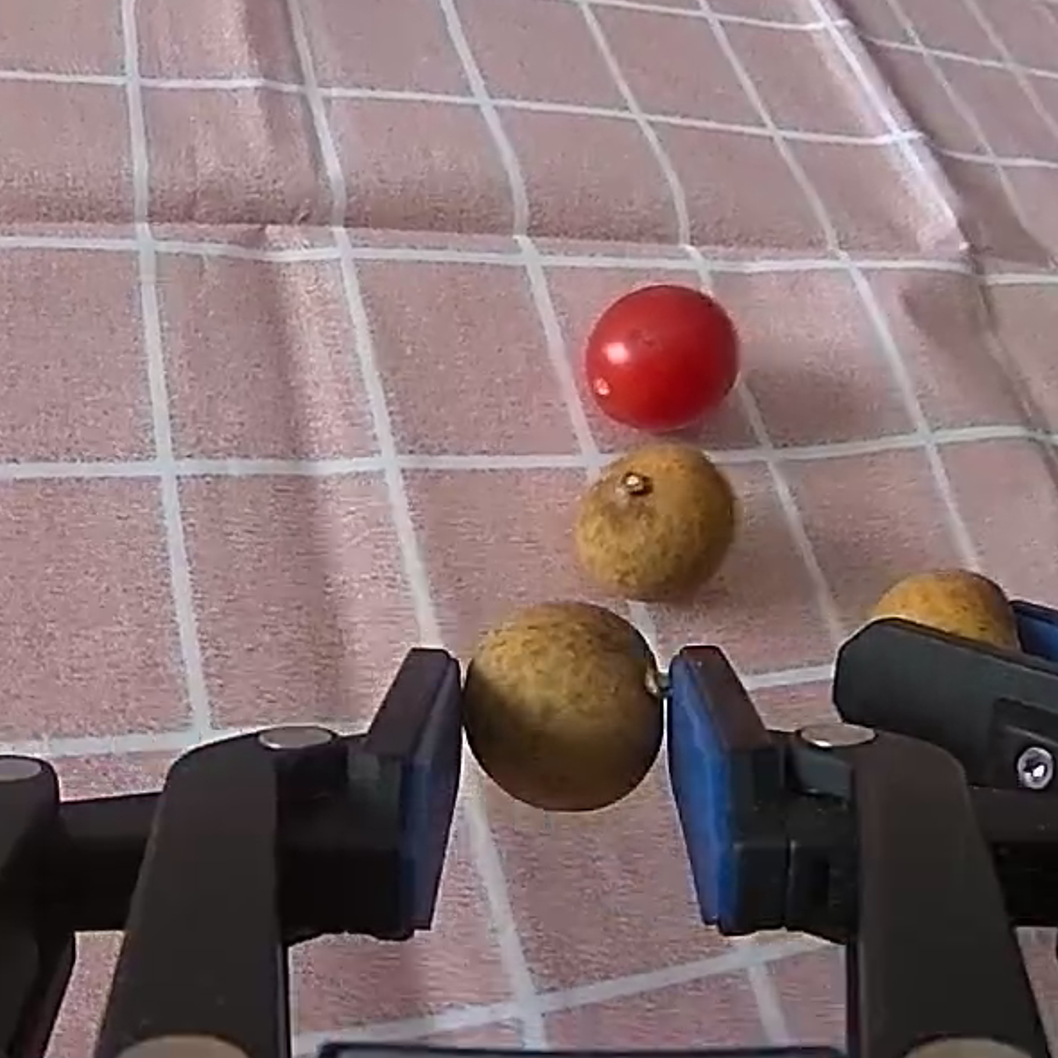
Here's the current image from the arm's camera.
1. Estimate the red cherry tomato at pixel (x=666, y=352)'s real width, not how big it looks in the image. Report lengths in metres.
around 0.029 m
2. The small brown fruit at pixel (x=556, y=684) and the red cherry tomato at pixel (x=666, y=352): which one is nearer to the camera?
the small brown fruit
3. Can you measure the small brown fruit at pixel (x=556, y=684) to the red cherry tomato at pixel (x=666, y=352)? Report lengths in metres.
around 0.109 m
